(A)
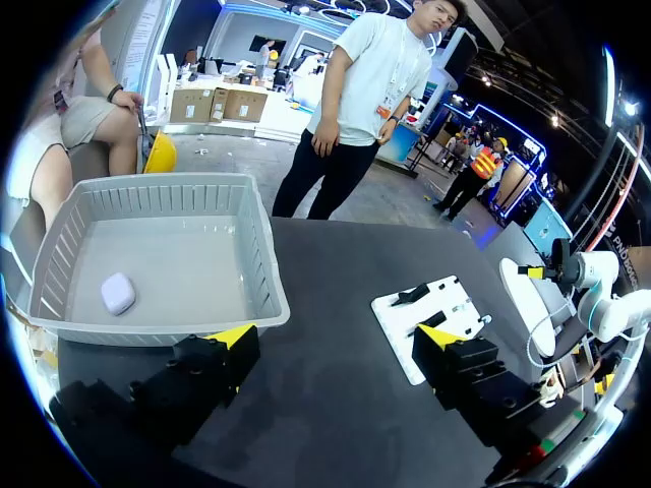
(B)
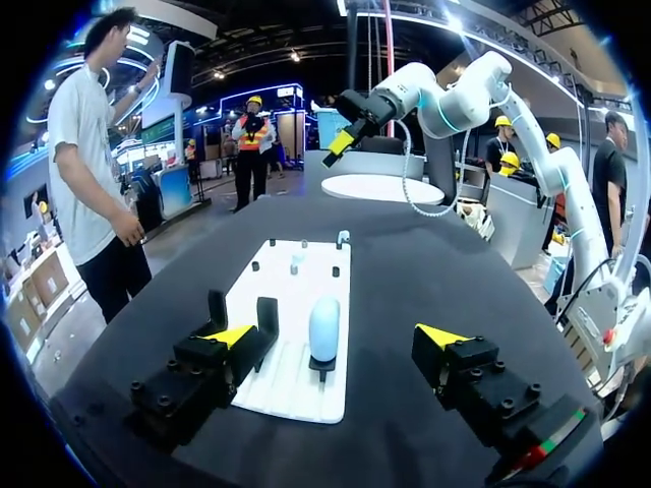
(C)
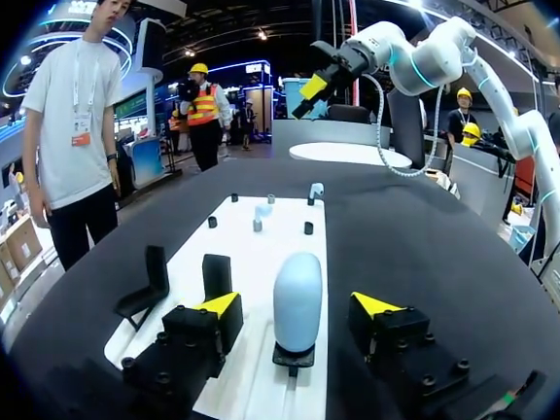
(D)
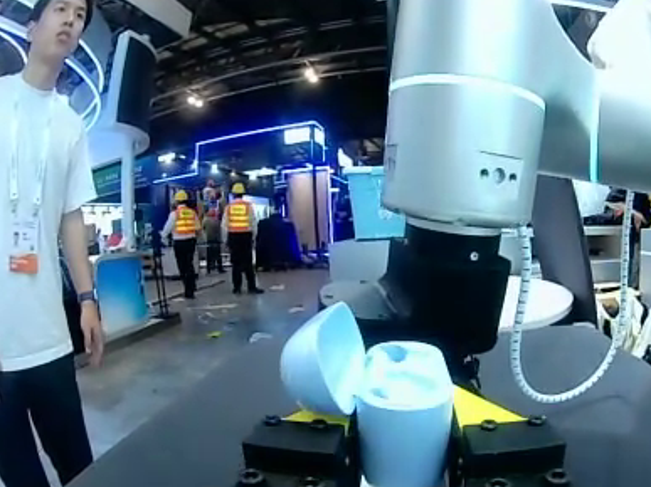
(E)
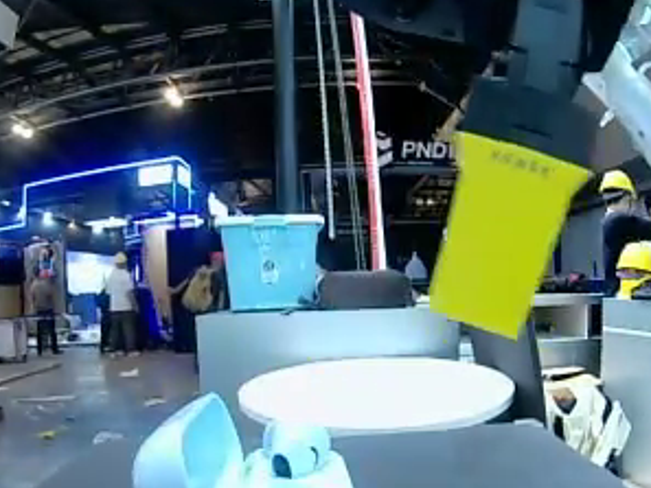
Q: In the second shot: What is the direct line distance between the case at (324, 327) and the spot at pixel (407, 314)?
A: approximately 0.125 m
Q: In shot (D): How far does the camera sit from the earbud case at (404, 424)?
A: approximately 0.077 m
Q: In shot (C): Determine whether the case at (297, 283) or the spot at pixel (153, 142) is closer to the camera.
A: the case at (297, 283)
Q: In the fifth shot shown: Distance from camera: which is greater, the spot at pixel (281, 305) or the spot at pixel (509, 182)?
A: the spot at pixel (281, 305)
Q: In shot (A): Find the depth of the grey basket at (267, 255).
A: approximately 0.211 m
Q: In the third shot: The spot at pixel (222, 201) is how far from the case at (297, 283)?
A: approximately 0.284 m
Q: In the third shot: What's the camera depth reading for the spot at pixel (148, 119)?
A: approximately 2.658 m
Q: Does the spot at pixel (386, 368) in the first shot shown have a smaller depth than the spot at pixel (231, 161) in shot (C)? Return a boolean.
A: true
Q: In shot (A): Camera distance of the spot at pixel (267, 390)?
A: approximately 0.178 m
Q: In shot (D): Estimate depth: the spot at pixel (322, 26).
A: approximately 4.848 m
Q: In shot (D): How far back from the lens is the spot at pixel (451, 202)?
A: approximately 0.169 m
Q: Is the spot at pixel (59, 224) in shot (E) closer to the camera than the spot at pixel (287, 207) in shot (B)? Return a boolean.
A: false
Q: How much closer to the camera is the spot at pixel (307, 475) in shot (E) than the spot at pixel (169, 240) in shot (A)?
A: 0.142 m
